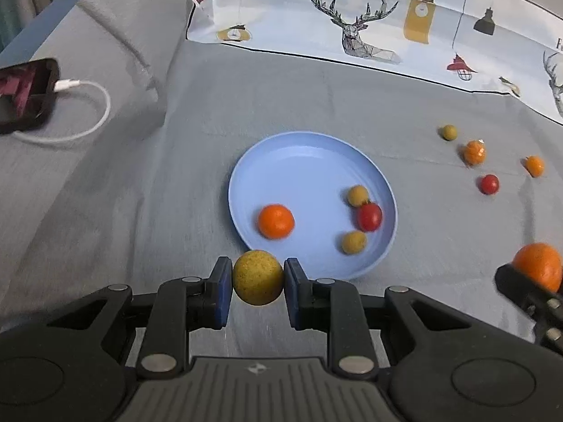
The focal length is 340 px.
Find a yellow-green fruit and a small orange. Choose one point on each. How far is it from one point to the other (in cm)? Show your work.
Yellow-green fruit: pixel (258, 276), depth ~ 12.5 cm
Small orange: pixel (275, 223), depth ~ 34.4 cm
Gap in the image plane ~ 1.7 cm
Depth gap = 34.4 - 12.5 = 21.9 cm
Straight-line distance = sqrt(gap in the image plane**2 + depth gap**2) = sqrt(1.7**2 + 21.9**2) = 22.0 cm
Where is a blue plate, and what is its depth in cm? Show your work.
Location: (300, 170)
Edges: (236, 165), (391, 242)
Span in pixels = sqrt((391 - 236)**2 + (242 - 165)**2) = 173 px
Real span ~ 19.7 cm
Depth = focal length * real span / span in pixels = 340 * 19.7 / 173 = 38.7 cm
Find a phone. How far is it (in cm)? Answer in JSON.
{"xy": [2, 101], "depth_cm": 21.5}
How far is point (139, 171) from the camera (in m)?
0.373
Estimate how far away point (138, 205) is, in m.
0.360
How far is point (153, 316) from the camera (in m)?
0.078
